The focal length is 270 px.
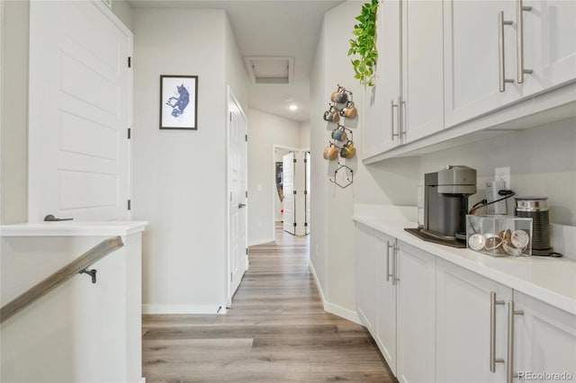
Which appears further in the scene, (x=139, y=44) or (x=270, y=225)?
(x=270, y=225)

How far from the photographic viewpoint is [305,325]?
226 centimetres

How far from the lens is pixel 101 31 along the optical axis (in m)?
2.09

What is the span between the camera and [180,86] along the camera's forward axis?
254 cm

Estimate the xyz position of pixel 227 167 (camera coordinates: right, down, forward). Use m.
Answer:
(-0.59, -0.23, 2.59)

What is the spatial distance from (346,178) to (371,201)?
0.30 meters

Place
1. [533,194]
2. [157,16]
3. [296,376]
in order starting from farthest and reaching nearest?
[157,16] → [296,376] → [533,194]

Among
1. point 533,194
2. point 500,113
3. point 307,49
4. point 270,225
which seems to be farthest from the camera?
point 270,225

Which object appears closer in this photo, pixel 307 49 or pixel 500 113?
pixel 500 113

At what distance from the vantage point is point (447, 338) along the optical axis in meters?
1.02

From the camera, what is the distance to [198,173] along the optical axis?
8.39ft

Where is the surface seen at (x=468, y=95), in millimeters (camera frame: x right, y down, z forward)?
(687, -365, 1015)

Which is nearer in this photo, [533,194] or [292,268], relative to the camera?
[533,194]

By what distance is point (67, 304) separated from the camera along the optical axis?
134 centimetres

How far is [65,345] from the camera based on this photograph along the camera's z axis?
134cm

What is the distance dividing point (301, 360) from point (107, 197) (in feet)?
6.39

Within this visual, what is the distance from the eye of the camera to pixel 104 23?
213cm

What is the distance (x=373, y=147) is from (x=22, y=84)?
218cm

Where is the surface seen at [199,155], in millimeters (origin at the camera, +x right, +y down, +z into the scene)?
(-851, -350, 2559)

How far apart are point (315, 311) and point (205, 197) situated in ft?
4.93

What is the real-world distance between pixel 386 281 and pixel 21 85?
2324mm

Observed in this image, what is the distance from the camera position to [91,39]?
198cm

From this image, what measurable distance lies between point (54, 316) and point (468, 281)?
1862 mm
